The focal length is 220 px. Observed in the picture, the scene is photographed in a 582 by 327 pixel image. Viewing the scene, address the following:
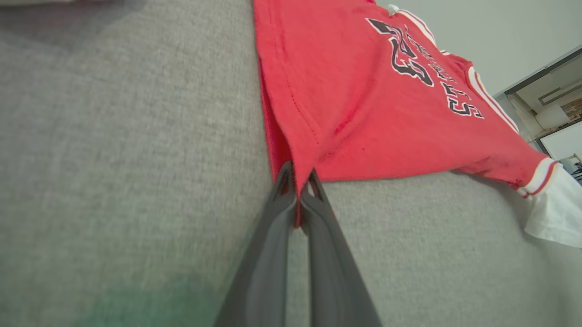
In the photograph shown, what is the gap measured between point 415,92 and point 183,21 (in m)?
0.189

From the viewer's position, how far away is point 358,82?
162 millimetres

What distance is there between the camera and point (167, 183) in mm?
80

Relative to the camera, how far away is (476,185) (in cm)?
20.0

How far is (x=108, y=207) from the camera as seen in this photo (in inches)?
2.71

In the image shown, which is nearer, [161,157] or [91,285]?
[91,285]

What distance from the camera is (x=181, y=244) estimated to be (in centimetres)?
7.5

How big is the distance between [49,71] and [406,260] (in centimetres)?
18.2

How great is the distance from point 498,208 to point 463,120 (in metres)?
0.092

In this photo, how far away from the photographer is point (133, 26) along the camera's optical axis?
9.7cm

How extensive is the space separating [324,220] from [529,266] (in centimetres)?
27.8

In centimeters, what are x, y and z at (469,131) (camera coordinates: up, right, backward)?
(2.4, 17.0, -20.6)

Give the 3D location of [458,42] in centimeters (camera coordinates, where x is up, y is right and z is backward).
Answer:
(37.9, 55.5, -71.2)

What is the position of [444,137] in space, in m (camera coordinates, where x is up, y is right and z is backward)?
(0.016, 0.126, -0.179)

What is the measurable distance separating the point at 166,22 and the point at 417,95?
0.198 m

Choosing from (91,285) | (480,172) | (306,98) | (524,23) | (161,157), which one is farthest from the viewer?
(524,23)

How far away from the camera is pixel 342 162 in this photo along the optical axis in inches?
4.85

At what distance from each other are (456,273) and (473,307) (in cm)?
2.6

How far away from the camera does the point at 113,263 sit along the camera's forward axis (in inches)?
2.55

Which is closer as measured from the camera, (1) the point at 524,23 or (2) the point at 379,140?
(2) the point at 379,140

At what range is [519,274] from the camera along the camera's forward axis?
0.618 ft

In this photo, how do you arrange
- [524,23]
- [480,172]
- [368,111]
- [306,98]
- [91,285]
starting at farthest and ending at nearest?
[524,23], [480,172], [368,111], [306,98], [91,285]
